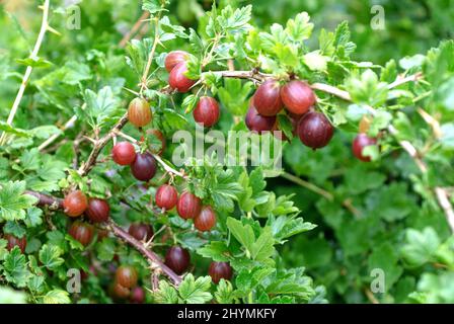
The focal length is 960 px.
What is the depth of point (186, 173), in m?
0.525
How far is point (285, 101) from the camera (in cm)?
48.0
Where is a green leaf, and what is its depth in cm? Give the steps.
Location: (100, 106)
Edge pixels: (93, 128), (107, 86)
Span in the image = √((107 - 93)² + (128 - 86)²) = 44 px
Real span ≈ 2.6 cm
Depth = focal length × real span / span in the image = 960 × 2.6 / 44 = 56.7 cm
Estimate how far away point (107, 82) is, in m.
0.643
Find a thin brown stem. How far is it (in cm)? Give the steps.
Location: (117, 233)
Edge pixels: (25, 192), (179, 277)
Span in the image = √((179 - 25)² + (277 - 192)²) = 176 px
Real span ≈ 10.1 cm
Depth = focal length × real span / span in the image = 960 × 10.1 / 176 = 55.1 cm
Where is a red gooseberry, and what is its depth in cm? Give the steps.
Location: (315, 130)
Edge pixels: (306, 113), (323, 146)
Span in the image = √((323 - 306)² + (146 - 113)²) = 37 px
Real span ≈ 1.9 cm
Depth = focal length × real span / span in the image = 960 × 1.9 / 37 = 49.3 cm
